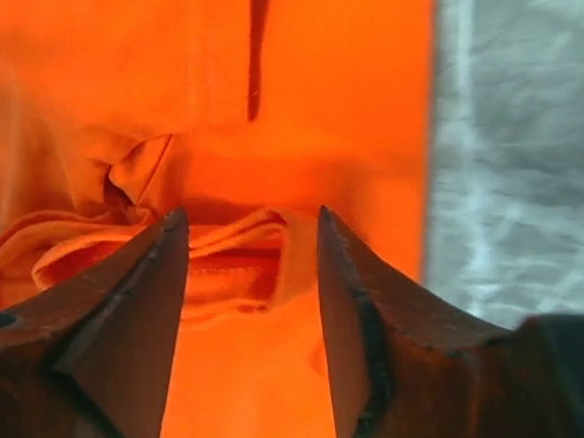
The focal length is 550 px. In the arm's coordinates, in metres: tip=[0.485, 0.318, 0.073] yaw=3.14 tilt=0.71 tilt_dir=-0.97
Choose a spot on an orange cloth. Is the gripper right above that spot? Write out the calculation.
Orange cloth: pixel (182, 11)
Going straight down, the gripper lands at: (315, 170)
Gap right in the picture ≈ -0.039 m
Gap up in the picture ≈ 0.053 m
Picture right, in the arm's axes = (cos(yaw), sin(yaw)) = (cos(3.14), sin(3.14)) = (-1.000, 0.002)
Picture up, in the arm's axes = (-sin(yaw), cos(yaw)) = (-0.002, -1.000)
Move = gap right · picture right + gap up · picture up = -0.039 · (-1.000, 0.002) + 0.053 · (-0.002, -1.000) = (0.039, -0.053) m
Target = tip + move = (0.485, 0.318) + (0.039, -0.053) = (0.524, 0.265) m
Distance to move = √(0.039² + (-0.053)²) = 0.066 m
Lined up (within 0.02 m)? 0.066 ≥ 0.02, so no
